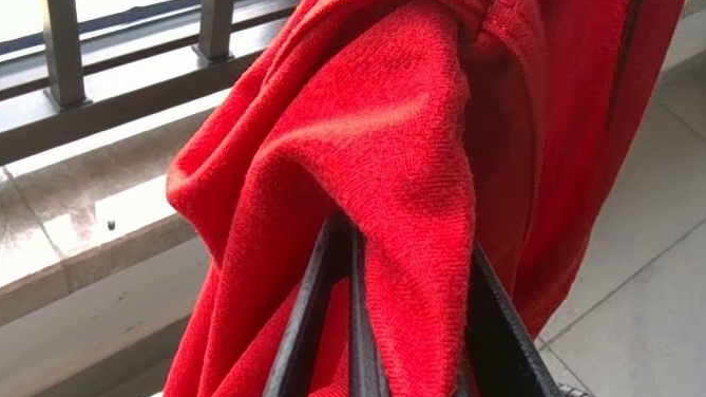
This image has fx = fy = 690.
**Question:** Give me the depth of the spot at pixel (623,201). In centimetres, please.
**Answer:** ~115.9 centimetres

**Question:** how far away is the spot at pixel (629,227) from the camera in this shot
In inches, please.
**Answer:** ~43.8 inches

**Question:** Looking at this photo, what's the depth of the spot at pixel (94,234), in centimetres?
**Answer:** ~51.7 centimetres

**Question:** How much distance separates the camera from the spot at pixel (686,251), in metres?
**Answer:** ~1.104 metres

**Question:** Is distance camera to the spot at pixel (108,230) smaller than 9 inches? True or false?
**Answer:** False

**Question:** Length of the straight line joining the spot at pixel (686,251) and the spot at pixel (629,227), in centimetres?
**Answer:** ~9.6 centimetres

